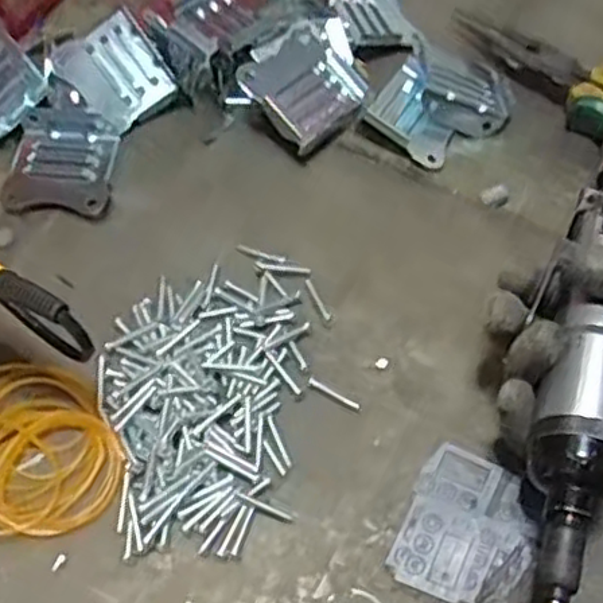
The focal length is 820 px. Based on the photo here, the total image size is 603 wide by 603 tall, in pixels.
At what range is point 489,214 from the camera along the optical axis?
17.39 inches

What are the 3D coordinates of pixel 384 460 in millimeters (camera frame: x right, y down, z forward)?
(38, 74, 366)

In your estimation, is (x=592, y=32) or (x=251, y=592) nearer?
(x=251, y=592)

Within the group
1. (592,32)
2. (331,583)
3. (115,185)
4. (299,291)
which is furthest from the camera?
(592,32)

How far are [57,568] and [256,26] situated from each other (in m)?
0.297

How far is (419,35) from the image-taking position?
19.67 inches

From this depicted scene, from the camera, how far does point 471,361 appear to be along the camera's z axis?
39.2 cm

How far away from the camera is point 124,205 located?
0.456 metres

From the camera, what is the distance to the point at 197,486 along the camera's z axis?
360mm

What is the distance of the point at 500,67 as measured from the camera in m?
0.498

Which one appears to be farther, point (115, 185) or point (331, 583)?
point (115, 185)

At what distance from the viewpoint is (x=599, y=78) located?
46.5cm

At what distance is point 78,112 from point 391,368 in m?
0.223

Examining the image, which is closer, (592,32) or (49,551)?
(49,551)

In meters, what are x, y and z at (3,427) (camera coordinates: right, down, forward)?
(-0.130, 0.058, 0.369)

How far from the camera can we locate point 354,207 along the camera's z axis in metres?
0.450

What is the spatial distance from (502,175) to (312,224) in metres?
0.108

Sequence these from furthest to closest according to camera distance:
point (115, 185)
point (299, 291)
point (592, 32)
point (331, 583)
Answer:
1. point (592, 32)
2. point (115, 185)
3. point (299, 291)
4. point (331, 583)

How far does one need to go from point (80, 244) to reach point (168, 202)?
51 mm

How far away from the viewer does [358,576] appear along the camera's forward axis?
0.338 meters

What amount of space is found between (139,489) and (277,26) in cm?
25.8

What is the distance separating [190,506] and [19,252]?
0.169 metres

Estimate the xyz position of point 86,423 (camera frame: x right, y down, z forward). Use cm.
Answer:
(-9.7, 5.7, 37.8)
